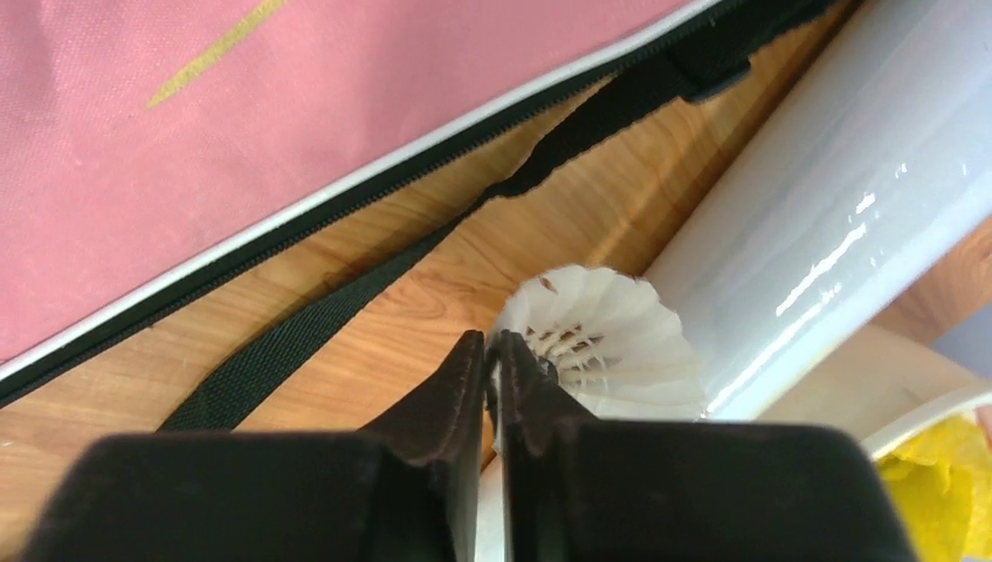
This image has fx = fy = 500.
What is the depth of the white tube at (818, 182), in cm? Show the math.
True size ≈ 6.3 cm
Edges: (759, 133), (923, 271)
Size in the image = √((923 - 759)² + (271 - 133)²) = 214 px
Distance from the camera = focal length · true size / size in the image = 500 · 6.3 / 214 = 14.7 cm
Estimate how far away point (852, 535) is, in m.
0.030
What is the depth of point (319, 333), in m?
0.165
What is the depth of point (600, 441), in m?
0.034
